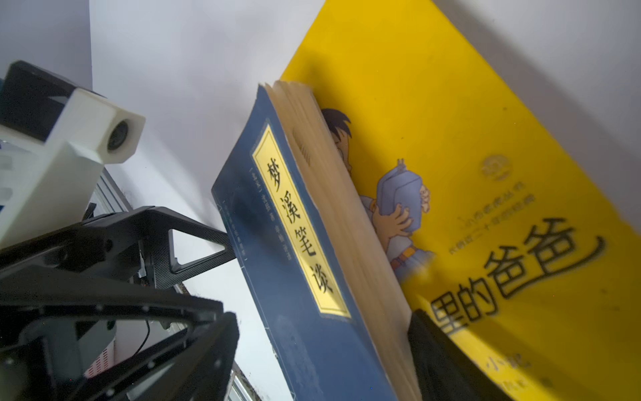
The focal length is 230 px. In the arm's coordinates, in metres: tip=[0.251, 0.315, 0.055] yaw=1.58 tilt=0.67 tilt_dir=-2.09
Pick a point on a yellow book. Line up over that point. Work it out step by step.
Yellow book: pixel (486, 145)
Going straight down, the gripper lands at: (328, 318)
Error right in the picture ~ 0.051 m
Error up in the picture ~ 0.070 m
Picture right, in the arm's axes = (cos(yaw), sin(yaw)) = (cos(1.58), sin(1.58)) = (-0.009, 1.000)
Picture up, in the arm's axes = (-sin(yaw), cos(yaw)) = (-1.000, -0.009)
Move = error right * picture right + error up * picture up = 0.051 * (-0.009, 1.000) + 0.070 * (-1.000, -0.009) = (-0.070, 0.050) m
Target = tip + move = (0.251, 0.315) + (-0.070, 0.050) = (0.181, 0.365) m
Length of the move = sqrt((-0.070)**2 + 0.050**2) = 0.086 m
Lined up already (within 0.02 m)? 0.086 >= 0.02, so no
